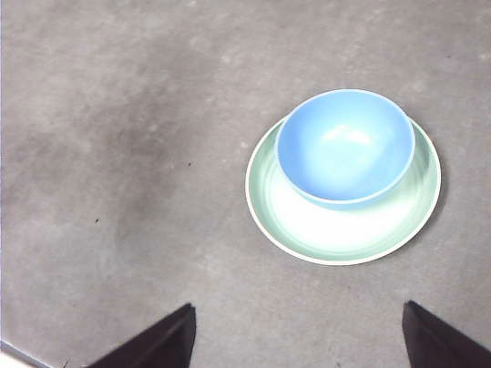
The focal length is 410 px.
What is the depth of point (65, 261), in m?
0.46
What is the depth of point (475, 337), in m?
0.36
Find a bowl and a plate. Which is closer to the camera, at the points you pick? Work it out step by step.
Bowl: at (344, 144), depth ≈ 46.9 cm
Plate: at (337, 228), depth ≈ 42.5 cm
Compare the depths: 42.5 < 46.9
Answer: plate
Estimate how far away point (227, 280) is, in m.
0.42
